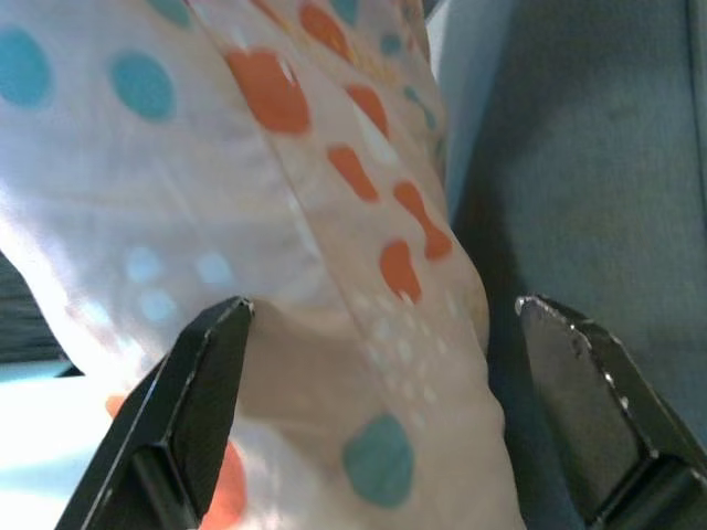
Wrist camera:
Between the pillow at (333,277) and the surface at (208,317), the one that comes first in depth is the surface at (208,317).
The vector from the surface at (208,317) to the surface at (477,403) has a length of 101 millimetres.
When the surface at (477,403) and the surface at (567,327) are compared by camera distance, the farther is the surface at (477,403).
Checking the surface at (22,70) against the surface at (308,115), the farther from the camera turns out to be the surface at (308,115).
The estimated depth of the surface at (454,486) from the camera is 130 millimetres.
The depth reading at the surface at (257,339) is 112 millimetres.
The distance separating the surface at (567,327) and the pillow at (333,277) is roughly 58 millimetres.
